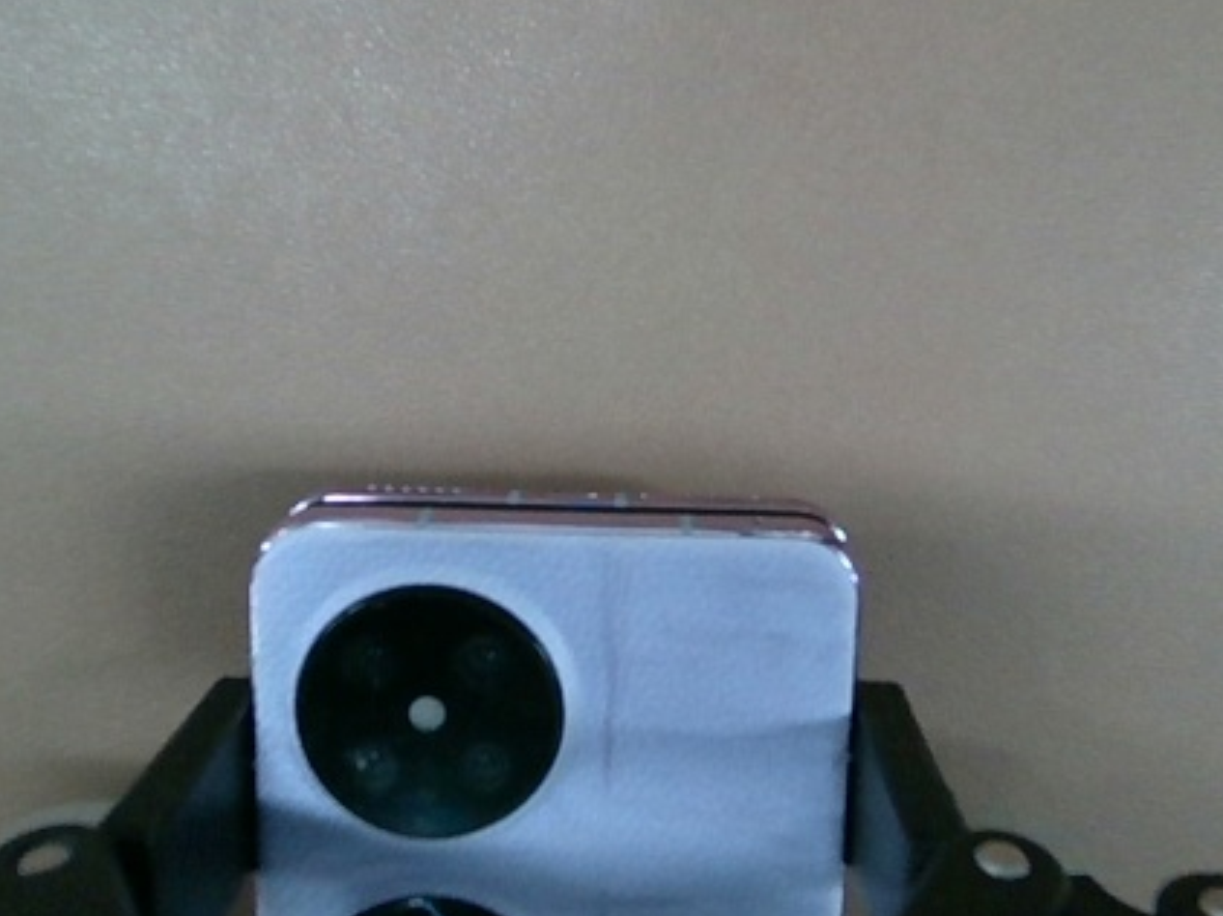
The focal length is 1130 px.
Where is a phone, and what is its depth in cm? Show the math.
Pixel: (552, 720)
Endpoints: (256, 734), (847, 734)
Size in the image = 847 − 256 = 591 px
Real size ≈ 7.0 cm
Depth = focal length × real size / size in the image = 1130 × 7.0 / 591 = 13.4 cm
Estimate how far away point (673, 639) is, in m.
0.13
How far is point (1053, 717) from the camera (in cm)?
17.0
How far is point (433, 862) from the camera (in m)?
0.13
